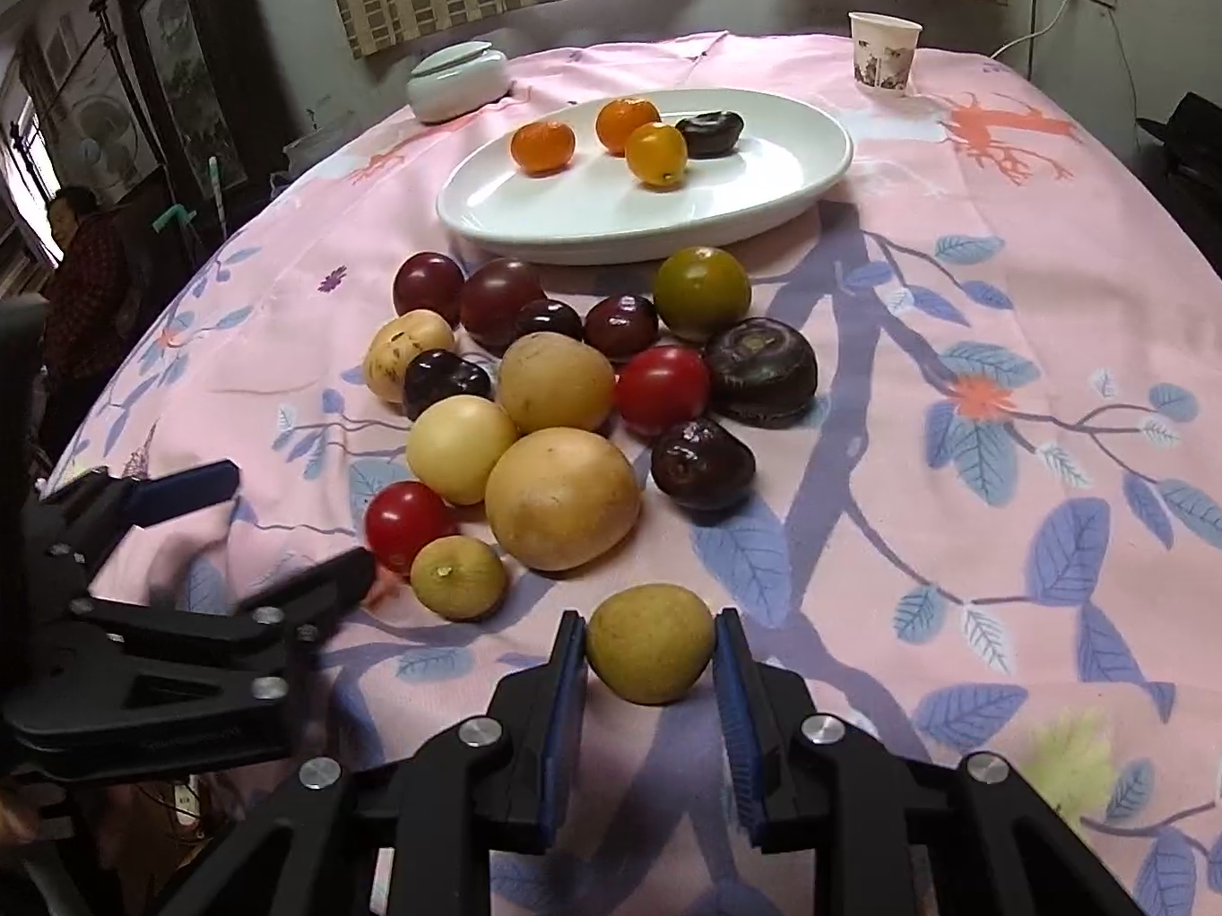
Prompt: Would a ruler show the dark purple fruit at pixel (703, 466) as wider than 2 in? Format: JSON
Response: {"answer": false}

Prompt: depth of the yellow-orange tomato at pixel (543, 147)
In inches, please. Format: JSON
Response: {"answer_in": 12.7}

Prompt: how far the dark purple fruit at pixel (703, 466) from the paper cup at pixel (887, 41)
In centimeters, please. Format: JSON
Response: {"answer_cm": 49.6}

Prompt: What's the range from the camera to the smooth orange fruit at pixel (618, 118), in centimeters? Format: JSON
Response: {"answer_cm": 31.9}

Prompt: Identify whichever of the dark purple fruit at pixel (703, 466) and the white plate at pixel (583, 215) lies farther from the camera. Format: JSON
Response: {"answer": "white plate"}

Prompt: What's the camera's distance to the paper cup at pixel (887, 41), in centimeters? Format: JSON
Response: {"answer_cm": 35.3}

